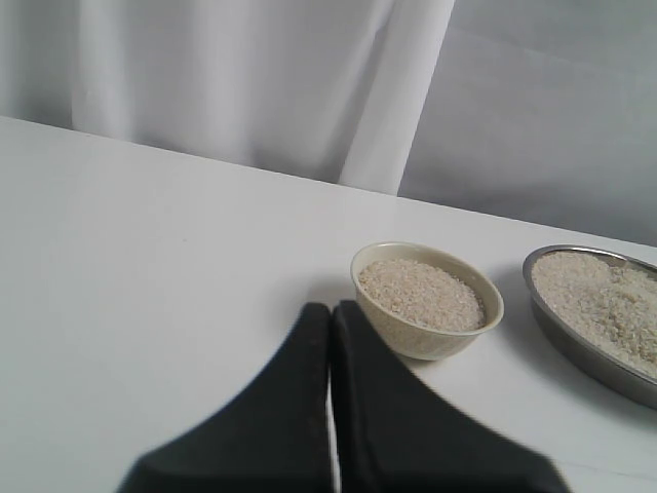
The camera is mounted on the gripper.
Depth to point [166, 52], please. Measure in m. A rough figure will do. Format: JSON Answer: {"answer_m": 0.64}
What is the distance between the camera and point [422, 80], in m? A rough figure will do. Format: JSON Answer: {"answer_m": 0.62}
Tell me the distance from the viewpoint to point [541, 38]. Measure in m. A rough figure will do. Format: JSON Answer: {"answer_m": 0.62}
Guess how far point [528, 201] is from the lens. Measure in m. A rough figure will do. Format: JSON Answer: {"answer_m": 0.75}
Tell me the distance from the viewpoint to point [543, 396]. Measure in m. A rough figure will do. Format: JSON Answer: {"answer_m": 0.40}
